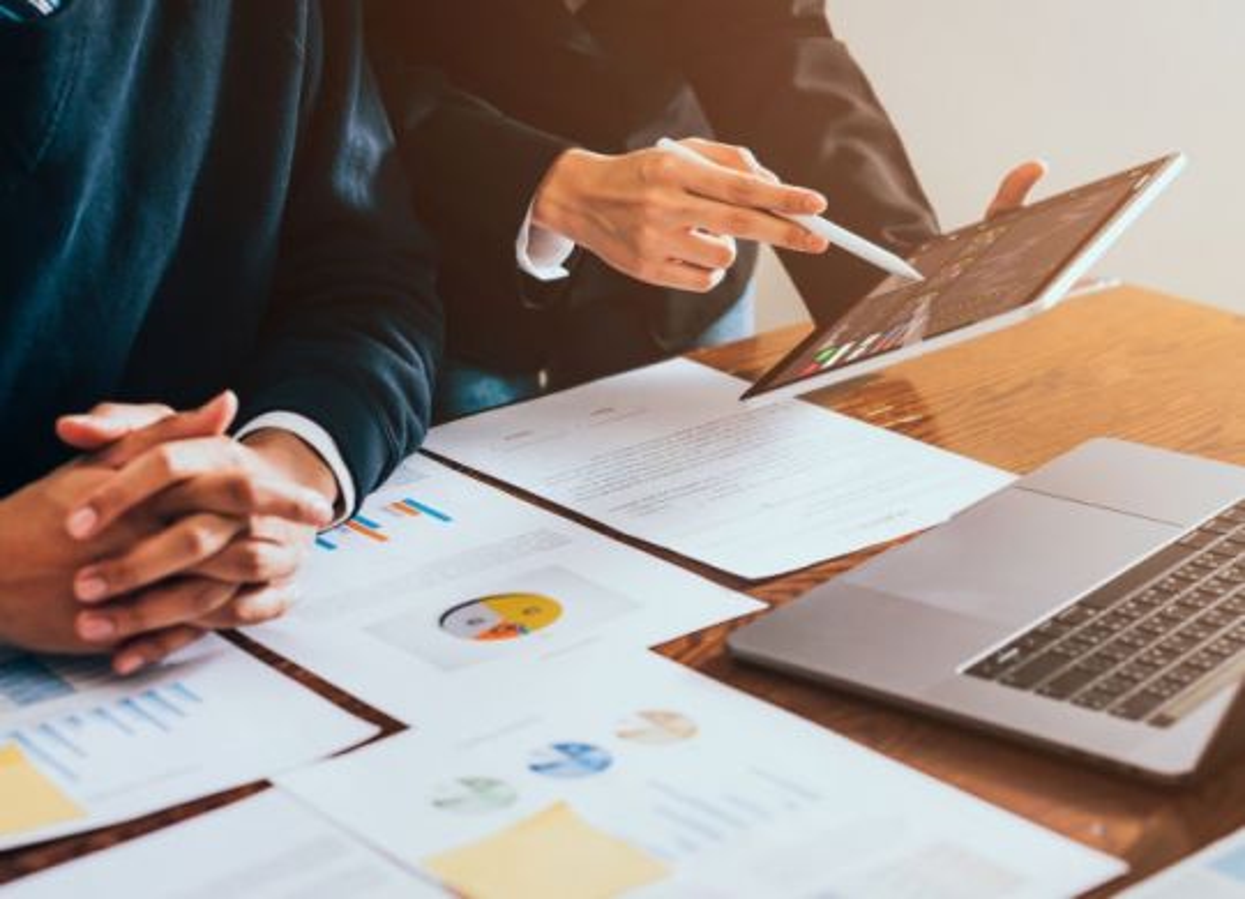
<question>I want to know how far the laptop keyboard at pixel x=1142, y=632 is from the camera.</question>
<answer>approximately 4.5 ft</answer>
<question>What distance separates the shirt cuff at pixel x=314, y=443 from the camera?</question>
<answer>approximately 5.1 ft</answer>
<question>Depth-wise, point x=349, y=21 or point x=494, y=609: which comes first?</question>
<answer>point x=494, y=609</answer>
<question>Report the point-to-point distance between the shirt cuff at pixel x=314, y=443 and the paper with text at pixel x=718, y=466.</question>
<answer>approximately 0.8 ft</answer>
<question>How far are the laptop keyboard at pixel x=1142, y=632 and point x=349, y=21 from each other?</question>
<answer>approximately 2.1 ft</answer>
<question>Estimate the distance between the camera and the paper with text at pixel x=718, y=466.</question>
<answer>approximately 5.4 ft</answer>
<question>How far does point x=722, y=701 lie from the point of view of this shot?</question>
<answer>approximately 4.4 ft</answer>
